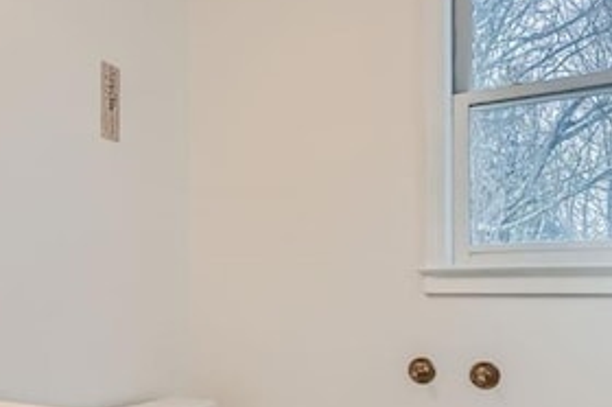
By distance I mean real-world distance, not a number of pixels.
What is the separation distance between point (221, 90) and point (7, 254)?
99 centimetres

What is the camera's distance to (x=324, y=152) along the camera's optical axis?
76.7 inches

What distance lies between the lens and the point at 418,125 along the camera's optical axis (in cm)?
186

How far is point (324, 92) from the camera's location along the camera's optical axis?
197 cm

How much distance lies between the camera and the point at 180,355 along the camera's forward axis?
6.45 feet

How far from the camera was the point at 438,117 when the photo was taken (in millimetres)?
1844

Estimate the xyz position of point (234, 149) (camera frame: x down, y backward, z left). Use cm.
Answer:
(-17, -206, 24)

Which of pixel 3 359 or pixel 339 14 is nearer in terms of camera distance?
pixel 3 359

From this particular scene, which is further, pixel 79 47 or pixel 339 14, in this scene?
pixel 339 14

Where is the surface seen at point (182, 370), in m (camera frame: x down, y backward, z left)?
(0.55, -1.97, 0.40)

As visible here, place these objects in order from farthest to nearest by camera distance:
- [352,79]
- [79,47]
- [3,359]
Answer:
[352,79]
[79,47]
[3,359]

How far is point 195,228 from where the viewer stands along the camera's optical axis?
2075 millimetres

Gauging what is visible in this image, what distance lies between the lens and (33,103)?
1.46 meters

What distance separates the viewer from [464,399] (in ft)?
5.70

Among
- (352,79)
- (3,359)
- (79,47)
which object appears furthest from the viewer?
(352,79)

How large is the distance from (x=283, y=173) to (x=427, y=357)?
0.69 metres

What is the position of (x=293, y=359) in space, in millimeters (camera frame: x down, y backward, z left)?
(481, -1899, 41)

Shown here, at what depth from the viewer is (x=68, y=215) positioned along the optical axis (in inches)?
60.6

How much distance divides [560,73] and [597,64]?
8 centimetres

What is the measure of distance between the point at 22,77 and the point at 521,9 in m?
1.35

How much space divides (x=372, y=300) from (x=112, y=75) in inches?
38.6

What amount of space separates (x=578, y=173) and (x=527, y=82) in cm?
28

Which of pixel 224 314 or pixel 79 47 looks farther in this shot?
pixel 224 314
